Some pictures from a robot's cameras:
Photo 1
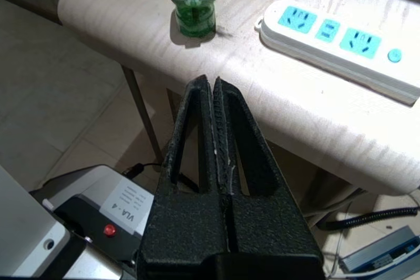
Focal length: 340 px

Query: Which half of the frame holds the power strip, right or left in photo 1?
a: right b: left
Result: a
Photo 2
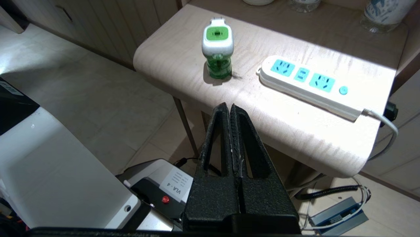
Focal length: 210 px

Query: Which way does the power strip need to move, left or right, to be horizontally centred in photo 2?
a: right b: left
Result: b
